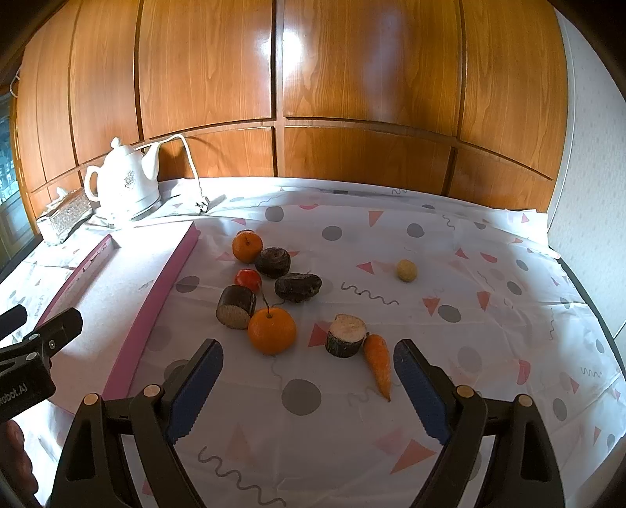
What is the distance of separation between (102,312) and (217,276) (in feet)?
0.54

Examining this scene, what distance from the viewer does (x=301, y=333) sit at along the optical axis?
0.726 feet

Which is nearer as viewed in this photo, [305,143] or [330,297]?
[330,297]

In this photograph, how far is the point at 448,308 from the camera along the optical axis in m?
0.25

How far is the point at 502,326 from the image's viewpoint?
219 millimetres

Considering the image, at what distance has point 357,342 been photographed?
19.1 cm

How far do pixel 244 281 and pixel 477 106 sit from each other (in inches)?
23.02

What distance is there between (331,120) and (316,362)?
458 millimetres

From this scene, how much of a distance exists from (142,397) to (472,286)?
359 mm

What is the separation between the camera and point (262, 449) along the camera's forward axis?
133 mm

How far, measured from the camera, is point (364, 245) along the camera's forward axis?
0.35 meters

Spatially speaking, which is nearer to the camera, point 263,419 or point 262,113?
point 263,419

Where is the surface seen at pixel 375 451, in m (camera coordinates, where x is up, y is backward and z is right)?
(-0.127, -0.132, 0.048)

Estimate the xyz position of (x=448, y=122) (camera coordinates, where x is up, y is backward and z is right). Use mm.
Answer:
(324, -376, 302)

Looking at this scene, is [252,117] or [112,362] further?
[252,117]

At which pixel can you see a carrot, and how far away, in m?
[378,364], 0.185 m

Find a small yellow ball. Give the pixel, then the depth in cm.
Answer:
[406, 269], 28.2 cm

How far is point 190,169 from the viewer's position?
20.10 inches

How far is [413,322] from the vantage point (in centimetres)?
23.3

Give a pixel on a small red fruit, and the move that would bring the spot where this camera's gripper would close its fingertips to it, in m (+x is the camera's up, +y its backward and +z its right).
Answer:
[248, 278], offset (0.031, -0.123, -0.065)
